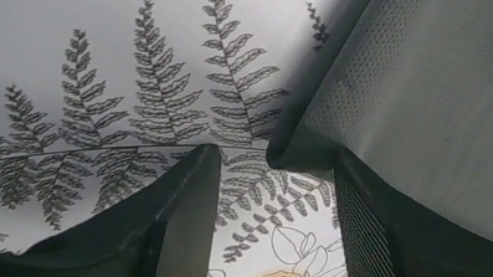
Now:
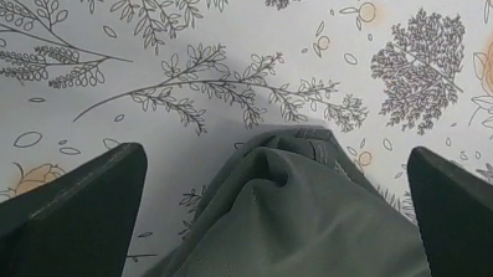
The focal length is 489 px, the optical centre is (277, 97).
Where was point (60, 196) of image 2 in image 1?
on the gripper
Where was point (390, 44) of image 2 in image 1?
out of view
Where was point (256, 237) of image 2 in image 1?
out of view
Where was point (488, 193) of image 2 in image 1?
on the gripper
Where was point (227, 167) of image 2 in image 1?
out of view
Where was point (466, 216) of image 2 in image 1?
on the gripper
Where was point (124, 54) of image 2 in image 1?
out of view
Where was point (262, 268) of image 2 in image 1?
out of view
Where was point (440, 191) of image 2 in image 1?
on the gripper
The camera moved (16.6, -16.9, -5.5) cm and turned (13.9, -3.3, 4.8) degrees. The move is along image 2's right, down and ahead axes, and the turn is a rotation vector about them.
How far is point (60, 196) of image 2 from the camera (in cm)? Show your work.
In image 1: it moves with the camera, so can't triangulate
Depth by eye ≈ 9.9 cm
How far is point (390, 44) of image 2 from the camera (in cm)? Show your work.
In image 1: out of view, so can't triangulate
Depth by eye ≈ 23.2 cm
